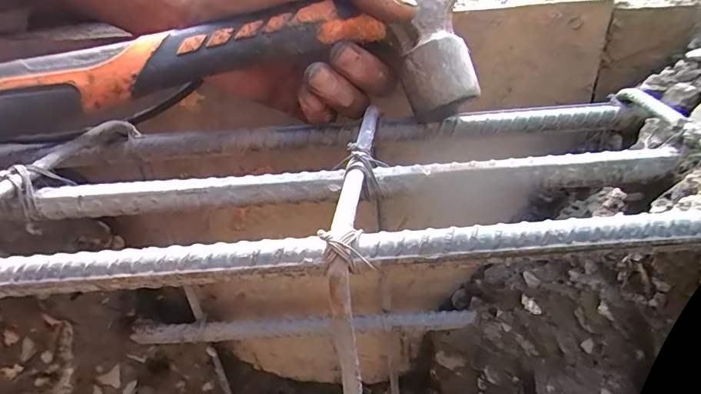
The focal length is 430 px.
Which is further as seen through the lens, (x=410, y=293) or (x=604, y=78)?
(x=410, y=293)

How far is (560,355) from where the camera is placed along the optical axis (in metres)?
0.278

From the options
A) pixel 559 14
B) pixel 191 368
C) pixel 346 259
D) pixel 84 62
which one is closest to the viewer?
pixel 346 259

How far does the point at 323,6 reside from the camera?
22.3cm

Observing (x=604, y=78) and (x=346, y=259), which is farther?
(x=604, y=78)

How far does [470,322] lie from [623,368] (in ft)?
0.377

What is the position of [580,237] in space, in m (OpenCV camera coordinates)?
(0.080, 0.014, 0.150)

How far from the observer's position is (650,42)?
278 mm

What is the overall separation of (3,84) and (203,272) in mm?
144

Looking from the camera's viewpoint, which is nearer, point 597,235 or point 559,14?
point 597,235

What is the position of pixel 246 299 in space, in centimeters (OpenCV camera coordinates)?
(-9.7, 9.5, 39.8)

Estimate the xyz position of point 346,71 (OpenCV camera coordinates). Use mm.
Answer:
(-2, -66, 227)

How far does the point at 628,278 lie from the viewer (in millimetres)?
213

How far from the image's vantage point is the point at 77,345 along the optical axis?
31.2 centimetres

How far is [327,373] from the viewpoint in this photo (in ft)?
1.463

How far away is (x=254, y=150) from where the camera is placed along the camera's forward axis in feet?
0.844

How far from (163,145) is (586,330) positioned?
27.7cm

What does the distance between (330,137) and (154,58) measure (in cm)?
10.2

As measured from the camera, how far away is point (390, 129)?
255 mm

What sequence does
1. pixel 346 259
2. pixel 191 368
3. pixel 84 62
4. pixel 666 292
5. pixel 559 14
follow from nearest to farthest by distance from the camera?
pixel 346 259 → pixel 666 292 → pixel 84 62 → pixel 559 14 → pixel 191 368

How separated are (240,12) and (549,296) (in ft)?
0.823

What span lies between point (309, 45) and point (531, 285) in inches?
8.29

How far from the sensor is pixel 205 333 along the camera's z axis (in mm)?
344
